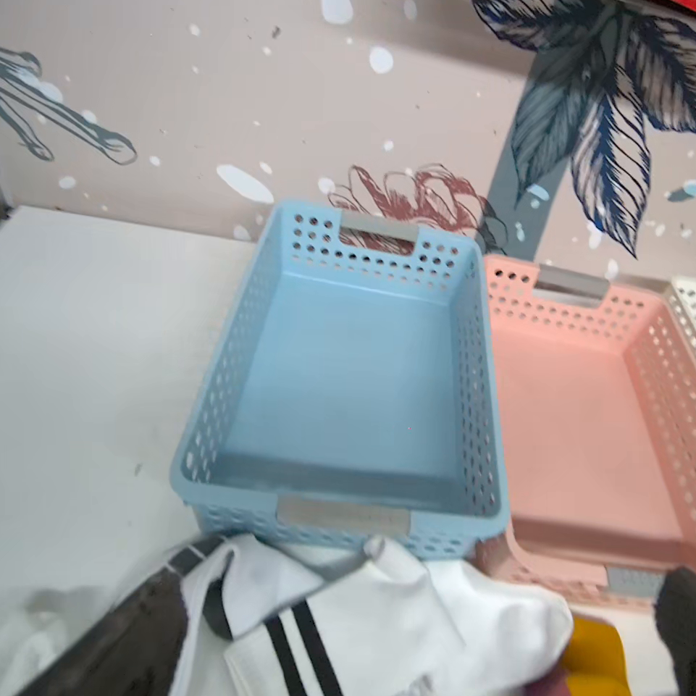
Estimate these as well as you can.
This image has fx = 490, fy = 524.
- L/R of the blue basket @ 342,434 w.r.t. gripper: left
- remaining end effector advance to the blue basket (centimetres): 26.5
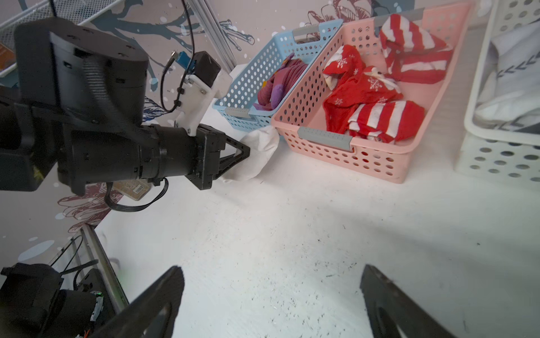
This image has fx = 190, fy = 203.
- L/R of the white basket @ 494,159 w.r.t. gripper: right
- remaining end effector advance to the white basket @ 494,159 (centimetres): 11.7
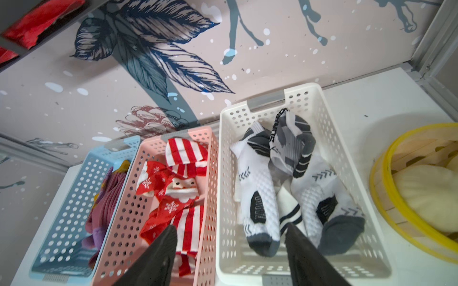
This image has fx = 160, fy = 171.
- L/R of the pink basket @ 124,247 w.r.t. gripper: left
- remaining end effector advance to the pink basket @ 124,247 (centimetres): 14.5
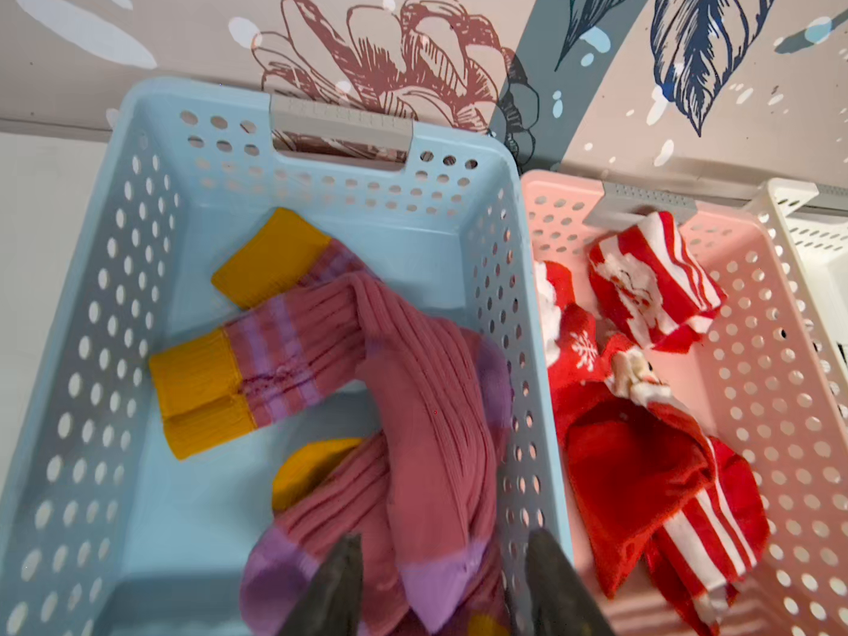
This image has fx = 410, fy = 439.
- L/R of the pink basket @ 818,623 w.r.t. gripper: right
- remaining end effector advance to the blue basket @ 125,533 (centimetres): 7.2
